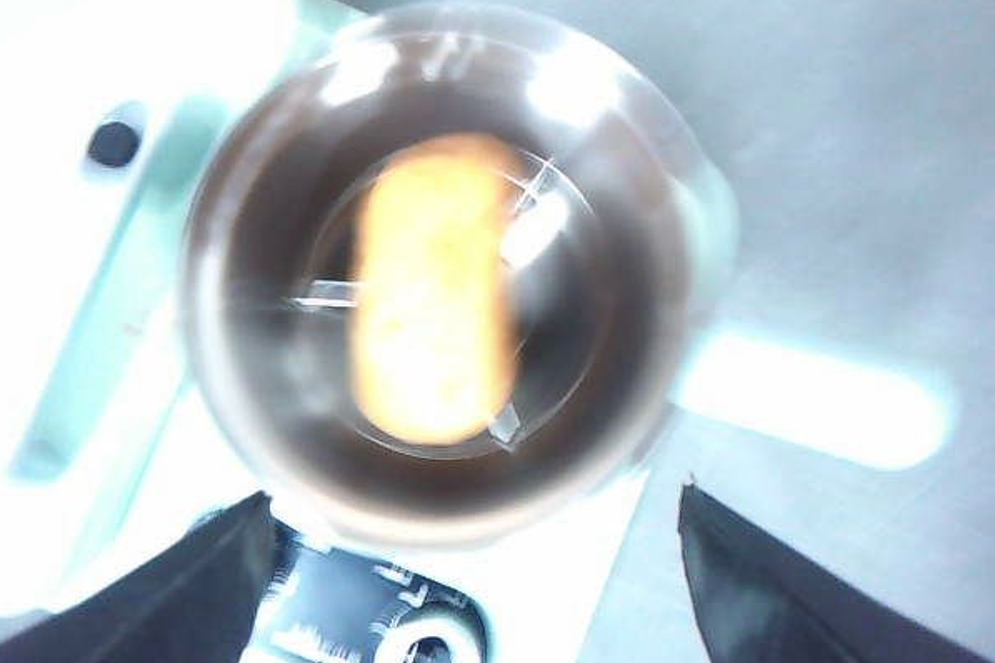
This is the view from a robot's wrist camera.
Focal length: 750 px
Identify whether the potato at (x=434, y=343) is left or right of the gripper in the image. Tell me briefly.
Left, judging by the image.
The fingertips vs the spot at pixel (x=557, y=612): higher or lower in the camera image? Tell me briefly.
The fingertips are higher in the camera image.
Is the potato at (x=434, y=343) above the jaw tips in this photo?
Yes.
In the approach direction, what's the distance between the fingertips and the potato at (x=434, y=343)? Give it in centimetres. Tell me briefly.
10.8 cm ahead.
